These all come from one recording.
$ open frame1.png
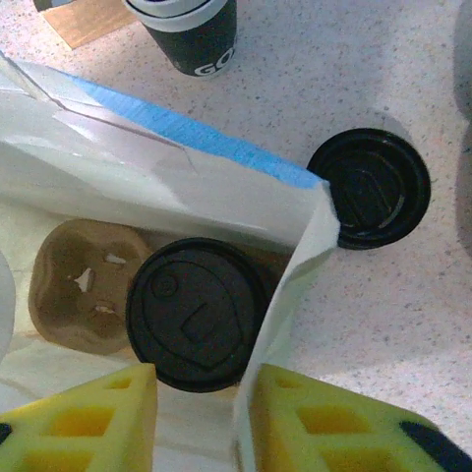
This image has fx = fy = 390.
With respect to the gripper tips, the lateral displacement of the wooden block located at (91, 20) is 102 millimeters left.
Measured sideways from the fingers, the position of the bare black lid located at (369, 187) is 132 millimeters right.
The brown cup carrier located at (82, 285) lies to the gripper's left.
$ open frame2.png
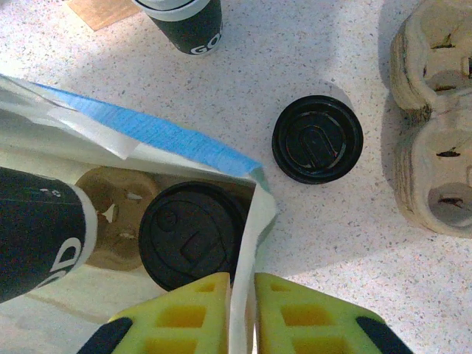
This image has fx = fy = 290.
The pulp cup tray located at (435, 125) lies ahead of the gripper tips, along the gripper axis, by 171 millimeters.
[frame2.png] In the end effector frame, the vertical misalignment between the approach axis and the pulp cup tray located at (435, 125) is 7 millimeters up.
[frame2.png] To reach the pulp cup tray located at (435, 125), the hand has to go right.
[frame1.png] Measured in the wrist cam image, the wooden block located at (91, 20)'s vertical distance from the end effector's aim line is 99 millimeters up.
